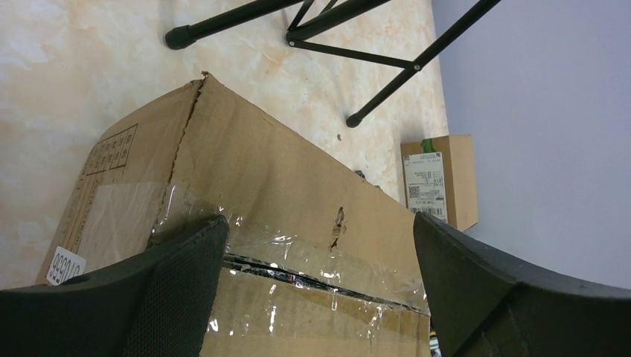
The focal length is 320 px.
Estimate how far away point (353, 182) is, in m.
0.211
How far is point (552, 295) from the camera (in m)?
0.061
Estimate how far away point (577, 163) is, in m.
0.687
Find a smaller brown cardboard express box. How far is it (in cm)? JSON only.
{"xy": [439, 159], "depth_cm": 57.4}
